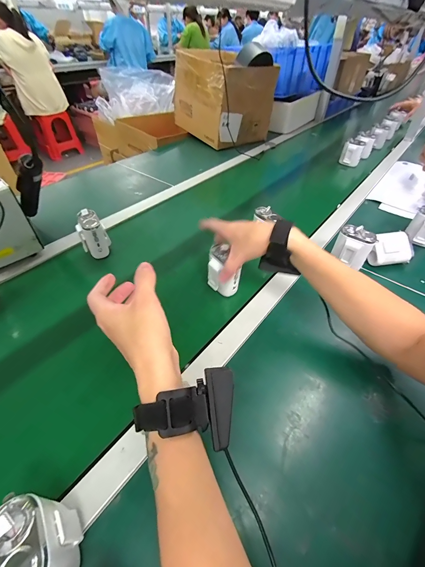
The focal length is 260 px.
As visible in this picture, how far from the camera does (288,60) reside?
1073 millimetres

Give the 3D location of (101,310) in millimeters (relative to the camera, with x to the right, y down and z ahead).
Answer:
(-115, 28, 270)

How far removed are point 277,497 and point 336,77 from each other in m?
1.856

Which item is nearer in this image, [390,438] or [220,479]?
[220,479]

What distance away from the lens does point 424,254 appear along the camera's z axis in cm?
61.6

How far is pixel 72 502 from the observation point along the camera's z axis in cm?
28.0

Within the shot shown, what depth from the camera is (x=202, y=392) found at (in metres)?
0.245

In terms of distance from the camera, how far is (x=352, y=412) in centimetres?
36.1

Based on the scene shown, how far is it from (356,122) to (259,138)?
989 millimetres

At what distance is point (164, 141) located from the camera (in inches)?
43.37

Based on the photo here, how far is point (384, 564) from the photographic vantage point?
25.8cm

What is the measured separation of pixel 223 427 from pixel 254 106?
3.717 ft

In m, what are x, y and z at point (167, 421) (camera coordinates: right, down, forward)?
(-0.036, 0.111, 0.209)

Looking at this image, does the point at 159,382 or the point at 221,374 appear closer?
the point at 159,382

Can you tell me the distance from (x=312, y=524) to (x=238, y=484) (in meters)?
0.113

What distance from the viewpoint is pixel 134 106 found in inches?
54.53

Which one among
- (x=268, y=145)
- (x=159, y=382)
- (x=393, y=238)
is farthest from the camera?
(x=268, y=145)

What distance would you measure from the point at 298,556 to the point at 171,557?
0.152 m

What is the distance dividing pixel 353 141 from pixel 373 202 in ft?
0.986

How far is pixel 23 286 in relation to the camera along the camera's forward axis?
0.543 meters

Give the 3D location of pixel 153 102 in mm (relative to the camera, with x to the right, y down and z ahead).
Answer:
(-306, -943, 1357)

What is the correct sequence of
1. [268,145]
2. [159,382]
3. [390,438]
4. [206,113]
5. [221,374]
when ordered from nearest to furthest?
[159,382]
[221,374]
[390,438]
[206,113]
[268,145]
